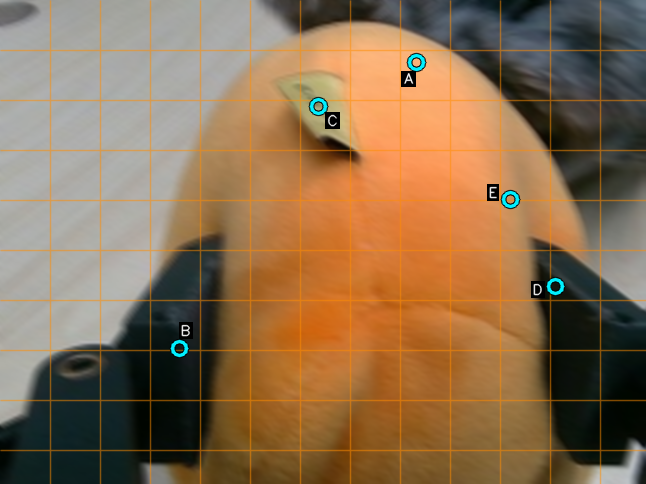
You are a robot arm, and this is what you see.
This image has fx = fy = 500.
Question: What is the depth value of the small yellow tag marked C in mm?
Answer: 82

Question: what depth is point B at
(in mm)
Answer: 69

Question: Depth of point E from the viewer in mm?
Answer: 82

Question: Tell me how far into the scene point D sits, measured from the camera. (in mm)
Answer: 79

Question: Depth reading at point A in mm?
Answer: 89

